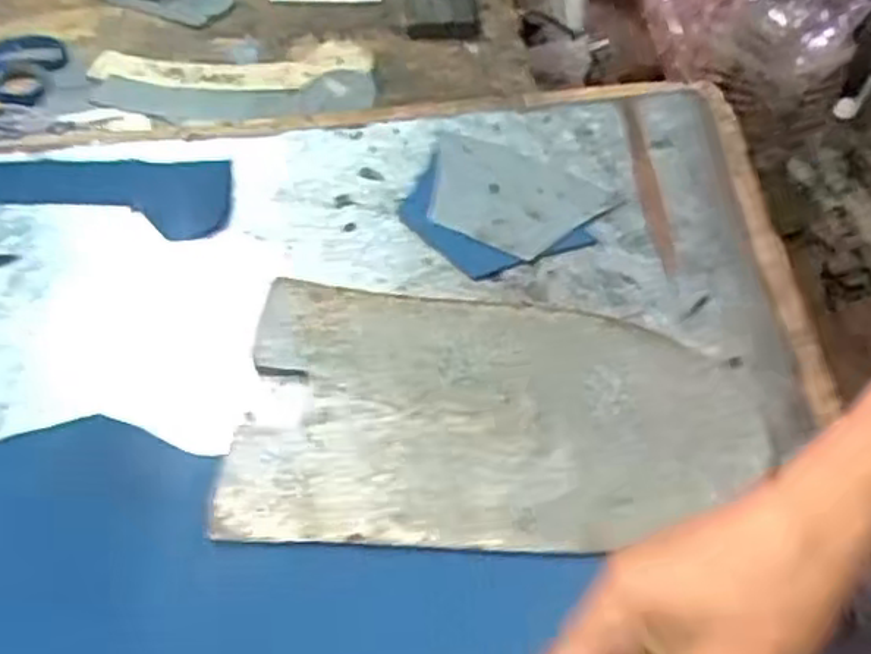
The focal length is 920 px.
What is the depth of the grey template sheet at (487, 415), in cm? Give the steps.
Opposite edges: (250, 407), (771, 464)
Physical size ≈ 26.5 cm
Apparent size = sqrt((771 - 250)^2 + (464 - 407)^2) = 524 px
Distance from the camera = focal length * physical size / apparent size = 920 * 26.5 / 524 = 46.5 cm
